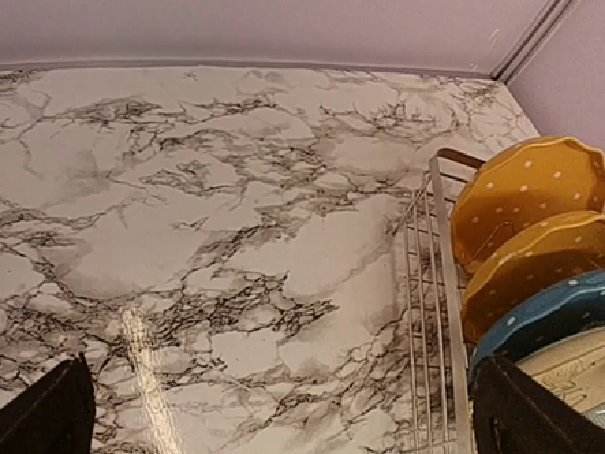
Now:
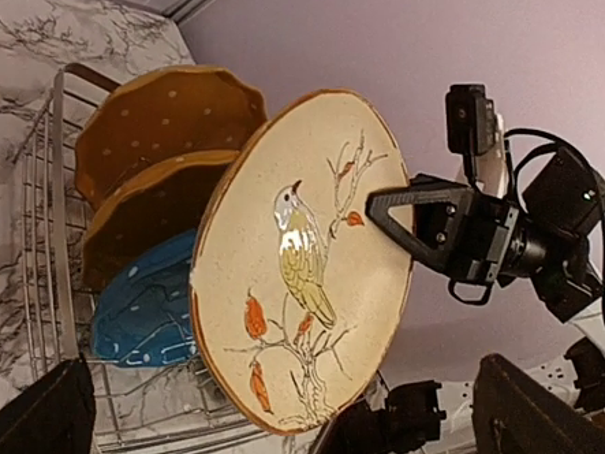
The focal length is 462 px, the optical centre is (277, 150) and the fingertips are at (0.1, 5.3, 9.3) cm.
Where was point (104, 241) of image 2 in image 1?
[479, 296]
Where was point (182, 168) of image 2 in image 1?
[550, 232]
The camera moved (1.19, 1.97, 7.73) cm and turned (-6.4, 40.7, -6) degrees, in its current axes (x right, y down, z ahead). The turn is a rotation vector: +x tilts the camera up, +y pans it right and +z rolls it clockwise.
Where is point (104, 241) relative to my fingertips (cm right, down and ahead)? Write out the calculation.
Match in image 1: (479, 296)
Lens distortion: too large to triangulate
Depth ≈ 32.6 cm
Right of the camera ≈ -13.0 cm
Down from the camera ≈ 6.8 cm
From the fingertips = (right, down, depth) - fingertips = (-13.0, 6.8, 32.6) - (0.1, 5.3, 9.3) = (-13.1, 1.5, 23.3) cm
Would the fingertips close on that exact spot? no
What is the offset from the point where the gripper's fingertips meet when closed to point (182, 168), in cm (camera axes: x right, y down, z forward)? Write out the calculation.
Match in image 1: (550, 232)
Lens distortion: too large to triangulate
Depth ≈ 30.8 cm
Right of the camera = (x - centre x) * depth / focal length = (182 - 277) * 30.8 / 462 = -6.3 cm
Down from the camera = (y - centre y) * depth / focal length = (168 - 150) * 30.8 / 462 = 1.2 cm
From the fingertips = (right, down, depth) - fingertips = (-6.3, 1.2, 30.8) - (0.1, 5.3, 9.3) = (-6.4, -4.1, 21.5) cm
Would the fingertips close on that exact spot? no
